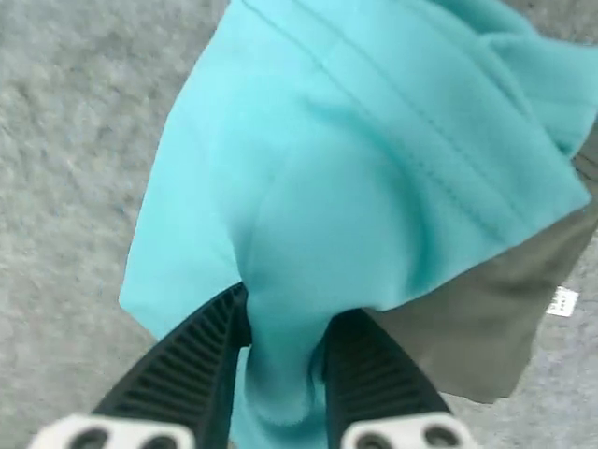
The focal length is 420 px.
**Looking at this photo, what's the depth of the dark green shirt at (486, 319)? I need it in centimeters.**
22.0 centimeters

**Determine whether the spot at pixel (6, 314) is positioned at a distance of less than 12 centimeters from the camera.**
nope

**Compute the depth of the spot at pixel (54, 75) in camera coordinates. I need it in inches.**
7.8 inches

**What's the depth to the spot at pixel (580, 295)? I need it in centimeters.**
25.2 centimeters

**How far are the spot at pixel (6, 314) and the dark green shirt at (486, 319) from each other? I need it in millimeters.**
257 millimeters

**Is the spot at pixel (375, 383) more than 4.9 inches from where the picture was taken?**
nope

